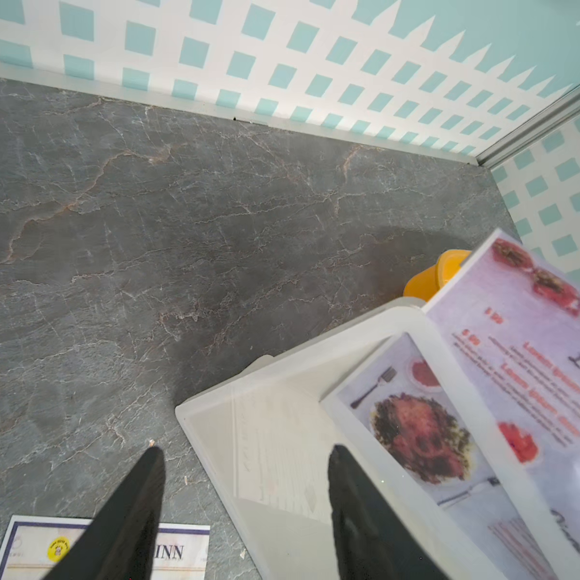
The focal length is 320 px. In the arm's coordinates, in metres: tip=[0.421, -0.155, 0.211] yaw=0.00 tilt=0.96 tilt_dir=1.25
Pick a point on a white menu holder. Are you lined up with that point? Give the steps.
White menu holder: at (276, 508)
Going straight down, the gripper lands at: (143, 446)
Offset right in the picture ≈ 0.085 m
Offset up in the picture ≈ -0.036 m
Picture right, in the arm's axes = (cos(yaw), sin(yaw)) = (cos(0.00), sin(0.00)) = (1.000, 0.000)
Picture up, in the arm's axes = (-sin(yaw), cos(yaw)) = (0.000, 1.000)
Move = offset right × picture right + offset up × picture up = 0.085 × (1.000, 0.000) + (-0.036) × (0.000, 1.000) = (0.085, -0.036) m
Goal = tip + move = (0.421, -0.155) + (0.085, -0.036) = (0.506, -0.191) m
Distance to move = √(0.085² + (-0.036)²) = 0.092 m
Lined up (within 0.02 m)? 0.092 ≥ 0.02, so no
